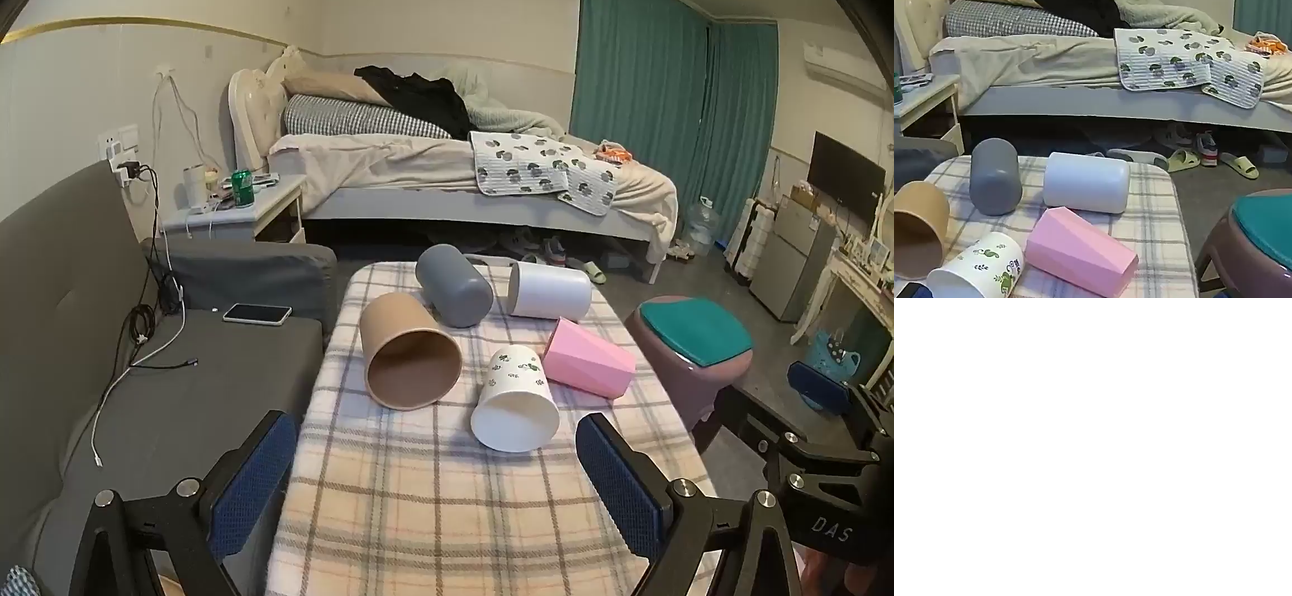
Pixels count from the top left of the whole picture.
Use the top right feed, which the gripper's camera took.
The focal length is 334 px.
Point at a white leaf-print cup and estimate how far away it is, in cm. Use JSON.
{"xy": [977, 279], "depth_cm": 25.5}
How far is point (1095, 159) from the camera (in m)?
0.42
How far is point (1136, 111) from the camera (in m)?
1.43
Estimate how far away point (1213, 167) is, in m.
1.58
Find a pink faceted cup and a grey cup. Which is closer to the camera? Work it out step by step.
Pink faceted cup: pixel (1082, 253), depth ≈ 30.1 cm
Grey cup: pixel (994, 177), depth ≈ 40.4 cm
Depths: 30.1 < 40.4
Closer: pink faceted cup
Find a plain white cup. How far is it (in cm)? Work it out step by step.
Pixel: (1088, 183)
Edges: (1044, 178), (1129, 188)
Size in the image = sqrt((1129 - 1044)^2 + (188 - 178)^2) = 86 px
Real size ≈ 10.5 cm
Distance from the camera = focal length * real size / size in the image = 334 * 10.5 / 86 = 40.8 cm
